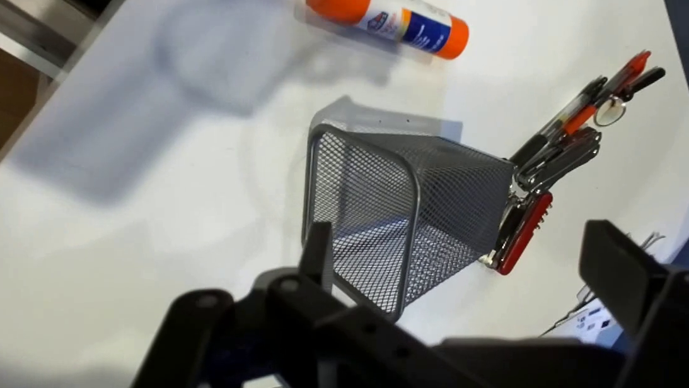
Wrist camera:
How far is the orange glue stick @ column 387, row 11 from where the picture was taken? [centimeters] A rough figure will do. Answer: 26 centimeters
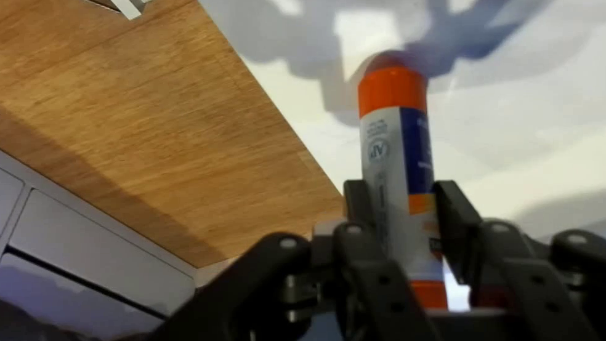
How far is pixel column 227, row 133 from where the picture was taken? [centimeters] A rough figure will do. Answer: 130 centimeters
